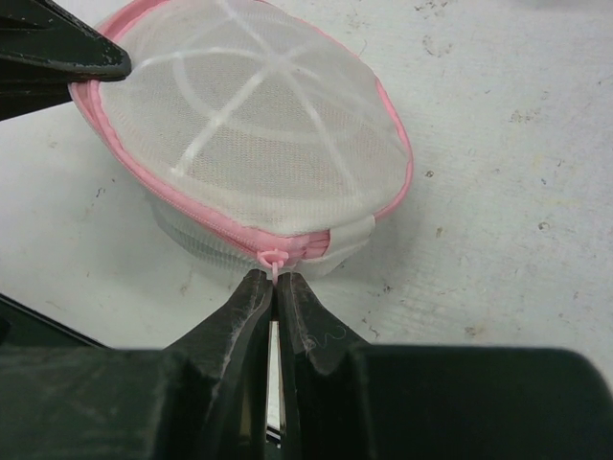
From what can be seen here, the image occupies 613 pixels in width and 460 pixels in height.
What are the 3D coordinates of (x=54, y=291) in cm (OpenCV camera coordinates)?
(-20.5, 5.0, 32.4)

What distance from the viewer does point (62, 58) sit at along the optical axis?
17.0cm

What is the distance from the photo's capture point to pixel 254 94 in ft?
0.581

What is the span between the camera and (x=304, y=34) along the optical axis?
0.211 m

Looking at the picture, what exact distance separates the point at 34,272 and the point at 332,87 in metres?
0.297

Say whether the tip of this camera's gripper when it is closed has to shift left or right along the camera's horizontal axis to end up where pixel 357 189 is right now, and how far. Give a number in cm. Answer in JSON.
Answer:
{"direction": "right", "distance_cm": 3.2}

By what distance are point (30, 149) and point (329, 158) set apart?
0.350 m

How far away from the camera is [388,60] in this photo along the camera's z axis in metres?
0.335

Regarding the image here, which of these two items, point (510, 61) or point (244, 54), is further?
point (510, 61)

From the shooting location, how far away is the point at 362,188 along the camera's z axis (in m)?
0.172

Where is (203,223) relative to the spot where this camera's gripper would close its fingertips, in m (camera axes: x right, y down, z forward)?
(-0.027, -0.020, 0.007)

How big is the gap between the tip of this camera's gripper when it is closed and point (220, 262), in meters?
0.150

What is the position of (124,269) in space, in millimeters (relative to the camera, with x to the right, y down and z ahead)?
(-143, 31, 318)

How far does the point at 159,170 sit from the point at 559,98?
27.9cm

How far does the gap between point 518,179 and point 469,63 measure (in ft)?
0.332

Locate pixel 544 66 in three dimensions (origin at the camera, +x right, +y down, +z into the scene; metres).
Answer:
(0.171, -0.118, 0.307)

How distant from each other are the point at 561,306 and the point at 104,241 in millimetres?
327

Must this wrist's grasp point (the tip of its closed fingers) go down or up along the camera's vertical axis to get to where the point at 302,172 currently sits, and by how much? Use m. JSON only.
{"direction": "up", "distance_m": 0.041}

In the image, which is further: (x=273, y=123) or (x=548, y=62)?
(x=548, y=62)

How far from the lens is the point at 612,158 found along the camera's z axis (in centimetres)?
27.6

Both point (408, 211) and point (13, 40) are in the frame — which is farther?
point (408, 211)

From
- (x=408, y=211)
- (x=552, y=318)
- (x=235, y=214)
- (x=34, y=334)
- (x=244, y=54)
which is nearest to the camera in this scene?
(x=235, y=214)

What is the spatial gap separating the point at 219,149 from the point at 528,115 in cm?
23.5

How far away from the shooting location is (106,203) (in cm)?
34.3

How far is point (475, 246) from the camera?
0.274 m

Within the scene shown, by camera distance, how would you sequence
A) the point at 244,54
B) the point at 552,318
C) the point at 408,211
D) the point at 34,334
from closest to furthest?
the point at 244,54, the point at 552,318, the point at 408,211, the point at 34,334

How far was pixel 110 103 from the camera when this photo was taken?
0.568 ft
